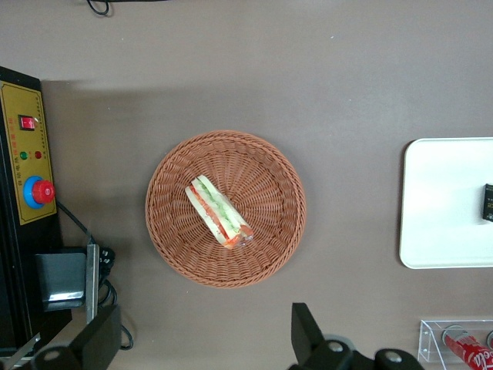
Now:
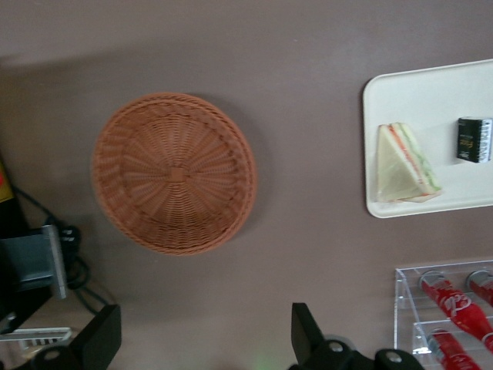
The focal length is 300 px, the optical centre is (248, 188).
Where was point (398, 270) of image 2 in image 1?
[423, 321]
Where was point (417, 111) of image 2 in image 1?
[450, 173]
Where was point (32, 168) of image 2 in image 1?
[81, 186]
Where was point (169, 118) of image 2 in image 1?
[227, 154]
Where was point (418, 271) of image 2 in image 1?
[440, 325]
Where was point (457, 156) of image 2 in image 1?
[484, 217]
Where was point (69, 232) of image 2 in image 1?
[106, 254]
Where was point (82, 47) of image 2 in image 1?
[155, 80]
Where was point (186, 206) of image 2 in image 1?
hidden
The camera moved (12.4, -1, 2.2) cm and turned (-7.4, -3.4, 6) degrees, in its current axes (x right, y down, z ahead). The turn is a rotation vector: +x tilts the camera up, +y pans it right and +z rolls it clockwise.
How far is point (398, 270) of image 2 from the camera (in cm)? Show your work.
Match in image 1: (423, 321)
Lens distortion: small
Without the rotation = (423, 321) rotated by (7.4, 3.4, -6) degrees = (450, 262)
Parallax in x = 450 - 398 = 52 px
Pixels from centre = 450 - 248 = 202 px
Depth = (focal length * move right - pixels from centre * move ahead) / parallax = (300 * 12.4 - 202 * 2.2) / 52 = (3720 - 444.4) / 52 = 3275.6 / 52 = 63.0 cm
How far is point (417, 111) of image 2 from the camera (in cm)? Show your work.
Match in image 1: (450, 173)
Lens distortion: small
Without the rotation = (450, 173) rotated by (7.4, 3.4, -6) degrees = (476, 109)
Parallax in x = 476 - 417 = 59 px
Pixels from centre = 476 - 248 = 228 px
Depth = (focal length * move right - pixels from centre * move ahead) / parallax = (300 * 12.4 - 228 * 2.2) / 59 = (3720 - 501.6) / 59 = 3218.4 / 59 = 54.5 cm
